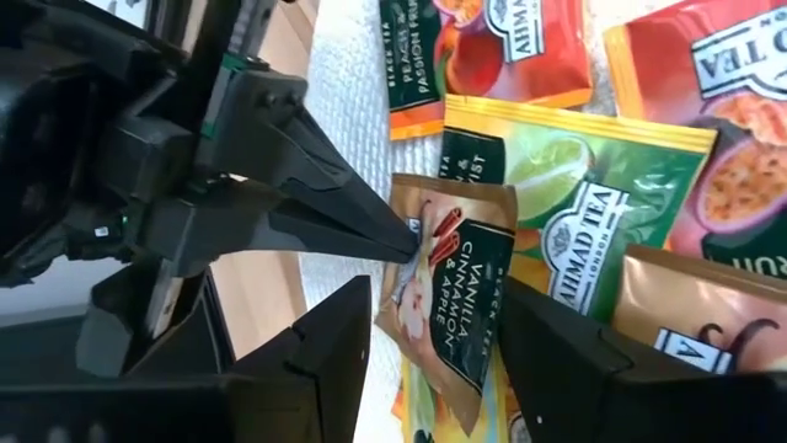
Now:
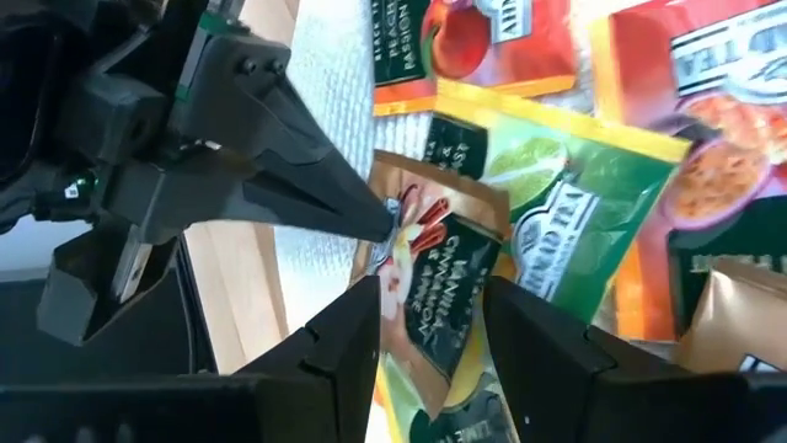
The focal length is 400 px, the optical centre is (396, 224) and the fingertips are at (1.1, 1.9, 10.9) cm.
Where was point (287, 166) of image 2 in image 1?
[310, 193]
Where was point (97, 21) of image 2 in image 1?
[131, 68]
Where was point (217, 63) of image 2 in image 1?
[240, 98]
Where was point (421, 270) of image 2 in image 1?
[441, 281]
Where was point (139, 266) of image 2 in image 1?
[171, 300]
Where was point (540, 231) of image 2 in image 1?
[571, 233]
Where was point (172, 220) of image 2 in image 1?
[203, 253]
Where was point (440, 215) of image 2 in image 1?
[454, 224]
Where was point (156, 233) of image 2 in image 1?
[187, 266]
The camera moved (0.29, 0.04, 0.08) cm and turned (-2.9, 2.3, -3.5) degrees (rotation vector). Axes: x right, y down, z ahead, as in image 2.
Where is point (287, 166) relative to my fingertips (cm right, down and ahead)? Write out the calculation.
Match in image 1: (310, 193)
Lens distortion: small
With the camera's turn undone = (310, 193) rotated by (2.9, -2.3, 3.5) degrees = (295, 166)
Disparity in x = 295 − 287 = 8 px, too small to triangulate
Depth by eye ≈ 13.7 cm
Right of the camera = (x − centre x) × depth / focal length = (287 − 396) × 13.7 / 400 = -3.7 cm
Down from the camera = (y − centre y) × depth / focal length = (166 − 224) × 13.7 / 400 = -2.0 cm
Offset = (right, down, depth) − fingertips = (-3.7, -2.0, 13.7) − (1.1, 1.9, 10.9) = (-4.8, -3.9, 2.8) cm
Between the fingers? no
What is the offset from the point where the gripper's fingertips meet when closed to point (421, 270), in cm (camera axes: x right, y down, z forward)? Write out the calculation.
Match in image 1: (441, 281)
Lens distortion: small
With the camera's turn undone = (441, 281) rotated by (2.9, -2.3, 3.5) degrees = (422, 262)
Disparity in y = 262 − 270 = -8 px, too small to triangulate
Depth by eye ≈ 13.3 cm
Right of the camera = (x − centre x) × depth / focal length = (421 − 396) × 13.3 / 400 = 0.8 cm
Down from the camera = (y − centre y) × depth / focal length = (270 − 224) × 13.3 / 400 = 1.5 cm
Offset = (right, down, depth) − fingertips = (0.8, 1.5, 13.3) − (1.1, 1.9, 10.9) = (-0.3, -0.4, 2.4) cm
Between the fingers? no
